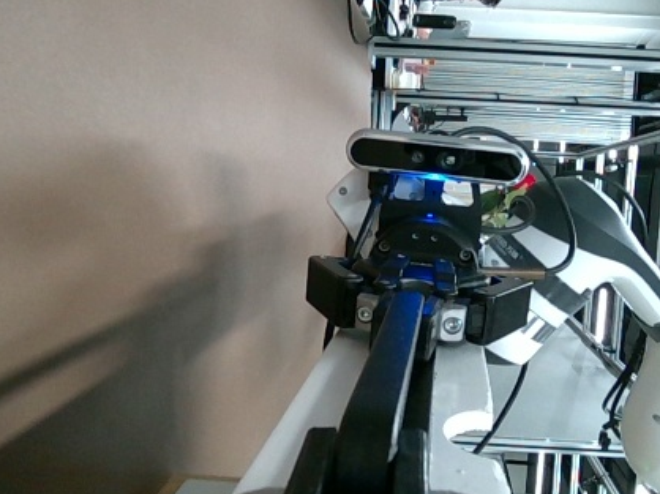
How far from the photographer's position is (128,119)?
0.349 metres

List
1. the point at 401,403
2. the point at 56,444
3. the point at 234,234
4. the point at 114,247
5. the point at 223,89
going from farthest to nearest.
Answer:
the point at 234,234, the point at 223,89, the point at 114,247, the point at 56,444, the point at 401,403

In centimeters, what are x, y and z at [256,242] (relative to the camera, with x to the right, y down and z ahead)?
(-6.9, -0.5, 60.2)

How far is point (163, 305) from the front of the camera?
1.343 ft

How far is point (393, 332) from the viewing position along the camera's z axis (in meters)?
0.201

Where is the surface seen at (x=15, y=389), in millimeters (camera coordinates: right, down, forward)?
(-130, 59, 272)

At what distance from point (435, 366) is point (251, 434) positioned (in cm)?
41.4

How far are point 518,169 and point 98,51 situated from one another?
0.751 ft

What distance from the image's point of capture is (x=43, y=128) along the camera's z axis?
0.279 m

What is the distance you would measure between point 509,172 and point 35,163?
0.235 metres

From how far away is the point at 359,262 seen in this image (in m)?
0.325

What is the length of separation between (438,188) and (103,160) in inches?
7.22

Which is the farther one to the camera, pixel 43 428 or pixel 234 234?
pixel 234 234

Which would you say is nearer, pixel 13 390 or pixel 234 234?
pixel 13 390

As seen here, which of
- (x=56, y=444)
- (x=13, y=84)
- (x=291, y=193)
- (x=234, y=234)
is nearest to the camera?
(x=13, y=84)

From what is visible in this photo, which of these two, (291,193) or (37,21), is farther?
(291,193)

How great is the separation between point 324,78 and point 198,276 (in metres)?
0.497

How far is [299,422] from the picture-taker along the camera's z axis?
0.207m

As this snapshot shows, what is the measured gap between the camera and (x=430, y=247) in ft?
1.089

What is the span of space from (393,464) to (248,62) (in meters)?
0.461

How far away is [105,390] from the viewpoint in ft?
1.128

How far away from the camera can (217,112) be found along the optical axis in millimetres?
478

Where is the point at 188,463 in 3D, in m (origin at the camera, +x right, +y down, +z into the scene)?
(-0.102, 0.158, 0.465)
